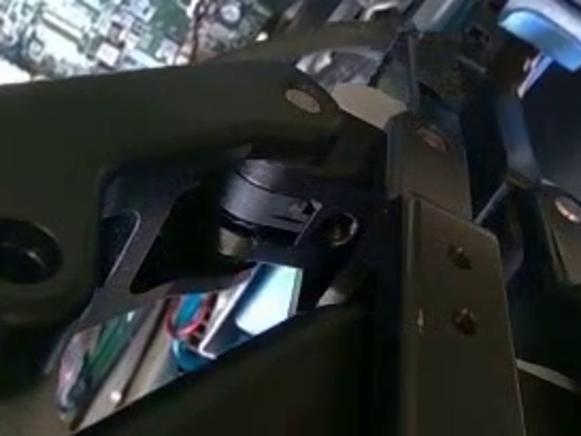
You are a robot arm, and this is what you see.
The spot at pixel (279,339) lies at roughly 3 in from the camera.
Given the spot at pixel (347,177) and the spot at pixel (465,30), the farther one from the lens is the spot at pixel (465,30).
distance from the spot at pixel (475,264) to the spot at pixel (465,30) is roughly 3 in
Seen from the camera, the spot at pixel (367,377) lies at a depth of 3 in.
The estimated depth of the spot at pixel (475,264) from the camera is 4 in.
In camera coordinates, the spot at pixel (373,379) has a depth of 3 in.
